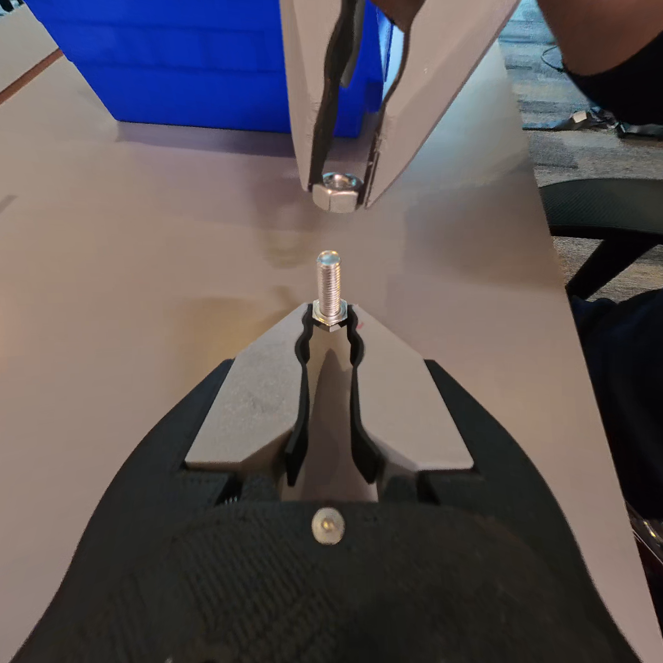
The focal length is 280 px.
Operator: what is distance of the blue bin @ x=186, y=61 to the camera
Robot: 23.8 cm
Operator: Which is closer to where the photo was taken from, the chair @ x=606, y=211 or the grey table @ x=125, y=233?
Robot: the grey table
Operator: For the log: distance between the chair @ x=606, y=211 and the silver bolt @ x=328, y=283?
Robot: 39.6 cm
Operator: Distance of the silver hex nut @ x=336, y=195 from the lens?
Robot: 9.5 cm
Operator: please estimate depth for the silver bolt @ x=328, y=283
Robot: 10.8 cm
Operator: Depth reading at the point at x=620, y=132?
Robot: 157.4 cm
